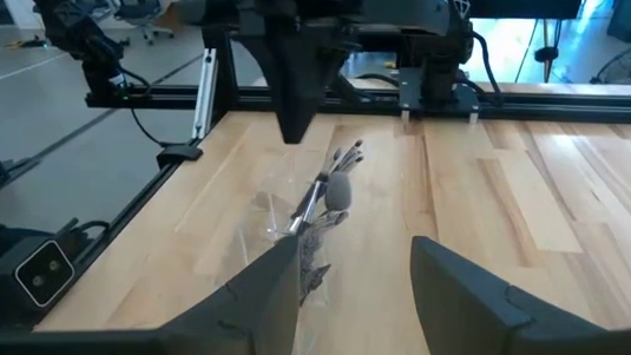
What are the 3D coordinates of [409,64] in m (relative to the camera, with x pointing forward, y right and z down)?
(0.758, 0.187, -0.223)

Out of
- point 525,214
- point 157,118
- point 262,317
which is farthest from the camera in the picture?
point 157,118

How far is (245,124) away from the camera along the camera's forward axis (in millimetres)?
629

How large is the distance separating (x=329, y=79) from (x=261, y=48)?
0.050m

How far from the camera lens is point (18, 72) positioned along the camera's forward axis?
386.0 centimetres

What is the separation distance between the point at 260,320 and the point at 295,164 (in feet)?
1.493

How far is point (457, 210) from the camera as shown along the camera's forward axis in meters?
0.417

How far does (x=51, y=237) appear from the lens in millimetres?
331

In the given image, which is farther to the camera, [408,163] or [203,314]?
[408,163]

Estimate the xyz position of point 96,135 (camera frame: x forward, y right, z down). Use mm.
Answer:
(2575, -1462, -282)

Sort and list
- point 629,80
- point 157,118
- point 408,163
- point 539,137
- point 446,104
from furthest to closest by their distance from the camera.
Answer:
point 629,80, point 157,118, point 446,104, point 539,137, point 408,163

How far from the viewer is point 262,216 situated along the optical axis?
0.426m

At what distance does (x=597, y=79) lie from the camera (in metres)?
2.291

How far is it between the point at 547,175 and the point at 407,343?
31.1 centimetres

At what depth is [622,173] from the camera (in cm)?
46.2

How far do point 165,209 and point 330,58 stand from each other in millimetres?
290

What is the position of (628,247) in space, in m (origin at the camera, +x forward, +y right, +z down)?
(0.358, 0.301, 0.067)

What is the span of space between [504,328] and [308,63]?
211mm

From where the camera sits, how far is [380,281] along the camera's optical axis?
339 millimetres

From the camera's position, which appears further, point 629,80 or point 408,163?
point 629,80

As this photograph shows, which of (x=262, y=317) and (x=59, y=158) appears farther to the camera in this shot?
(x=59, y=158)

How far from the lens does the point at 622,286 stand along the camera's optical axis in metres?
0.320

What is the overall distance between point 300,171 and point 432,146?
19.3cm
